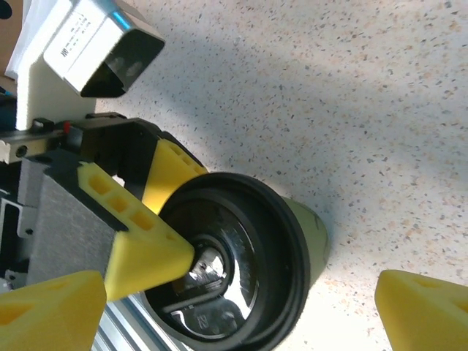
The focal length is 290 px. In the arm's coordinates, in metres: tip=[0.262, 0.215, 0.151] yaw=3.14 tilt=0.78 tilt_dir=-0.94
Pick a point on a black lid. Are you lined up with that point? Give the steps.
Black lid: pixel (227, 270)
Where the gripper would land, going straight down: (265, 274)
Gap right in the picture ~ -0.017 m
Gap up in the picture ~ 0.000 m
Picture right, in the arm's axes = (cos(yaw), sin(yaw)) = (cos(3.14), sin(3.14)) = (-1.000, 0.002)
Picture up, in the arm's axes = (-sin(yaw), cos(yaw)) = (-0.002, -1.000)
Move = gap right * picture right + gap up * picture up = -0.017 * (-1.000, 0.002) + 0.000 * (-0.002, -1.000) = (0.017, 0.000) m
Goal = tip + move = (0.262, 0.215) + (0.017, 0.000) = (0.279, 0.215) m
Length of the move = sqrt(0.017**2 + 0.000**2) = 0.017 m
Lined up (within 0.02 m)? 0.017 < 0.02, so yes
